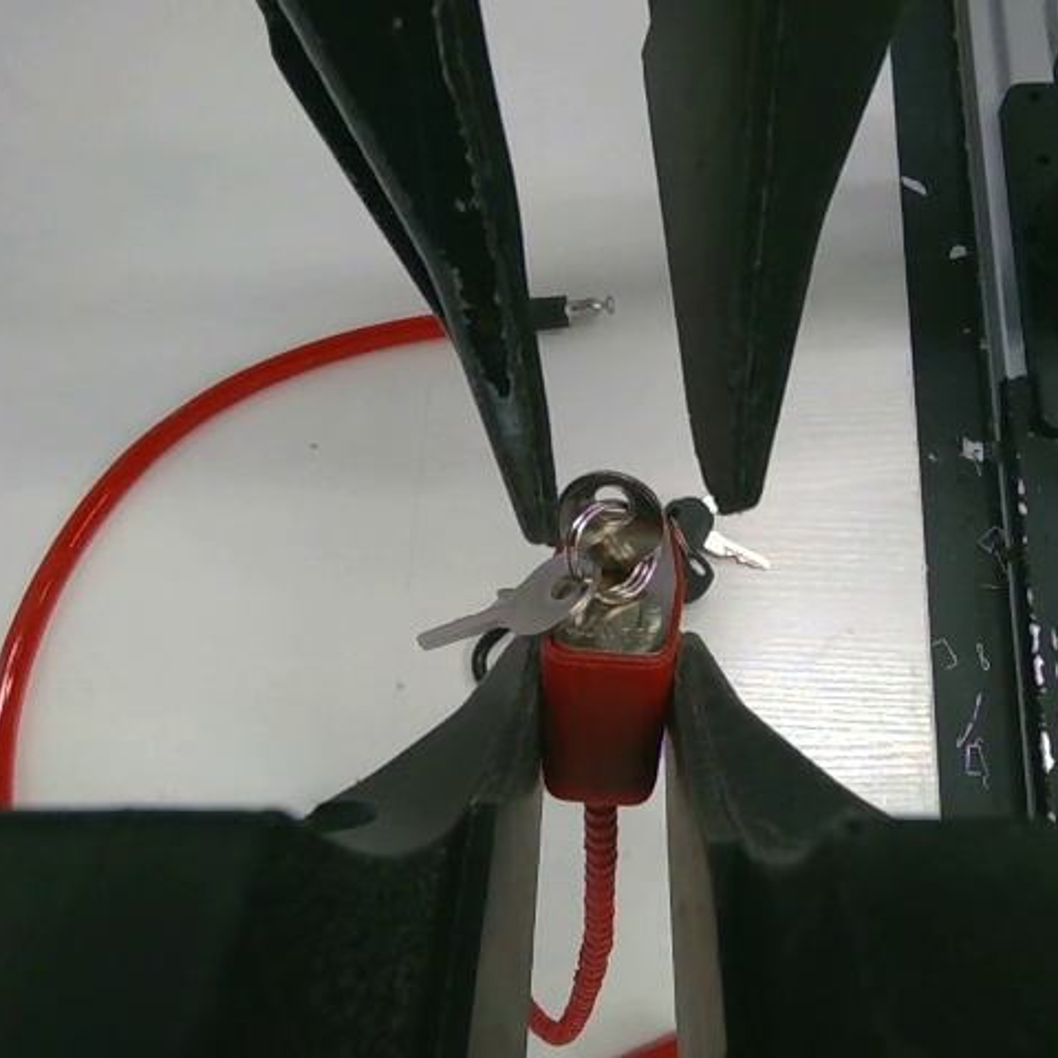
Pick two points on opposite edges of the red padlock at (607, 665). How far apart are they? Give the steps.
True span ≈ 1.7 cm
Opposite edges: (544, 658), (673, 674)
Span in pixels = √((673 − 544)² + (674 − 658)²) = 130 px
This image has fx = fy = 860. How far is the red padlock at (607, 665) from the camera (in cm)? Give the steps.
Distance = focal length × true span ÷ span in pixels = 860 × 1.7 ÷ 130 = 11.2 cm
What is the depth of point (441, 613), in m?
0.396
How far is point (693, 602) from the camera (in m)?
0.389
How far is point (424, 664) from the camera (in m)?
0.390
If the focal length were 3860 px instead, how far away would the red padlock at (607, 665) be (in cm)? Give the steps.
Distance = focal length × true span ÷ span in pixels = 3860 × 1.7 ÷ 130 = 50.5 cm
